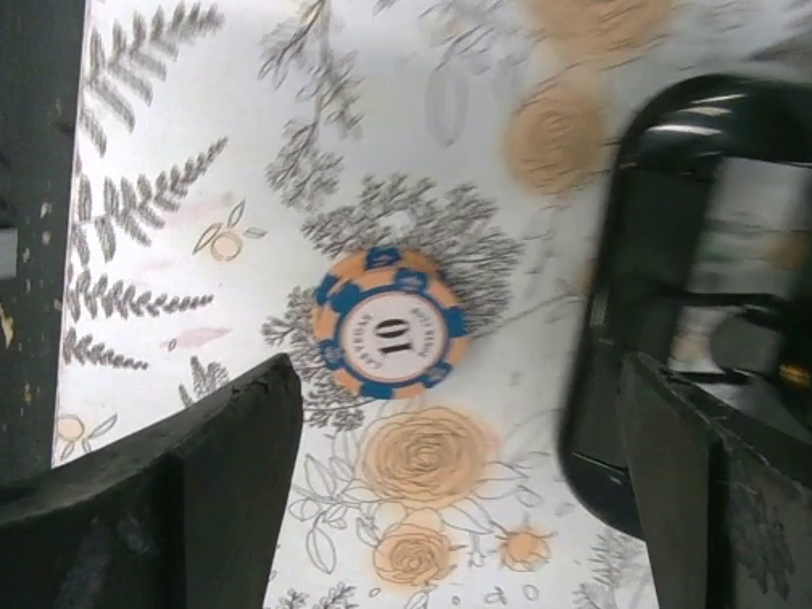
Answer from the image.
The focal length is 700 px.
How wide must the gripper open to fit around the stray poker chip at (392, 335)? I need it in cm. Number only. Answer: 4.0
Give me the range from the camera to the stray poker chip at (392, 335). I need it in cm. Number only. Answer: 18.9
